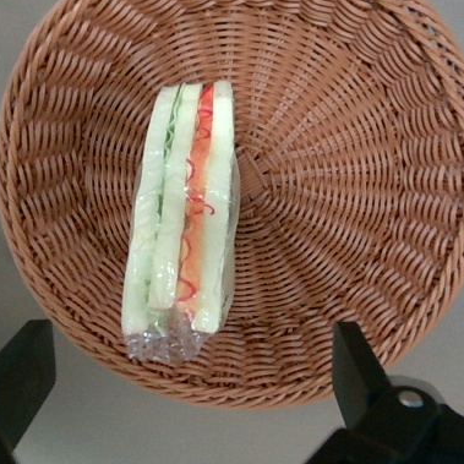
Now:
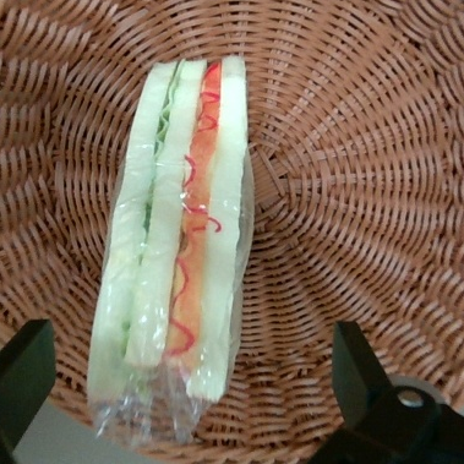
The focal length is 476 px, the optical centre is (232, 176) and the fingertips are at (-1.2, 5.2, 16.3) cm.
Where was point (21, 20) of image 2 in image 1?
[59, 58]
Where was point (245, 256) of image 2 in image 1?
[233, 231]
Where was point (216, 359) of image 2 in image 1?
[211, 303]
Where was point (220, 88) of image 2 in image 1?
[213, 106]
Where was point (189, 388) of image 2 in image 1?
[193, 324]
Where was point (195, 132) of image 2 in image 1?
[194, 141]
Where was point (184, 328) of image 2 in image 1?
[188, 283]
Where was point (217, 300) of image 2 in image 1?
[212, 262]
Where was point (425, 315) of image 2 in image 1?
[384, 280]
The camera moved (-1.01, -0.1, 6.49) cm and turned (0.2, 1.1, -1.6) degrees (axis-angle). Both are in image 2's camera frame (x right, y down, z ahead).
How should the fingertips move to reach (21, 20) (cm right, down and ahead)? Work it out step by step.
In image 1: (59, 58)
Lens distortion: small
Corrected for the turn = (59, 58) rotated by (-0.2, -1.1, 1.6) degrees = (52, 54)
Parallax in y = 54 - 20 = 34 px
Pixels from centre = 54 - 176 = -122 px
Depth = (focal length * move down - pixels from centre * move ahead) / parallax = (476 * (-0.1) - (-122) * 6.49) / 34 = (-47.6 - (-791.78)) / 34 = 744.18 / 34 = 21.9 cm
Right of the camera ~ -9.8 cm
Down from the camera ~ -7.3 cm
Offset = (right, down, depth) - fingertips = (-9.8, -7.3, 21.9) - (-1.2, 5.2, 16.3) = (-8.6, -12.5, 5.6) cm
Between the fingers? no
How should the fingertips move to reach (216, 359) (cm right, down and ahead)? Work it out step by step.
In image 1: (211, 303)
Lens distortion: small
Corrected for the turn = (211, 303) rotated by (-0.2, -1.1, 1.6) degrees = (198, 304)
Parallax in y = 304 - 359 = -55 px
Pixels from centre = 304 - 176 = 128 px
Depth = (focal length * move down - pixels from centre * move ahead) / parallax = (476 * (-0.1) - 128 * 6.49) / (-55) = (-47.6 - 830.72) / (-55) = -878.32 / (-55) = 16.0 cm
Right of the camera = (x - centre x) * depth / focal length = (216 - 232) * 16.0 / 476 = -0.5 cm
Down from the camera = (y - centre y) * depth / focal length = (359 - 176) * 16.0 / 476 = 6.2 cm
Offset = (right, down, depth) - fingertips = (-0.5, 6.2, 16.0) - (-1.2, 5.2, 16.3) = (0.7, 1.0, -0.3) cm
Between the fingers? yes
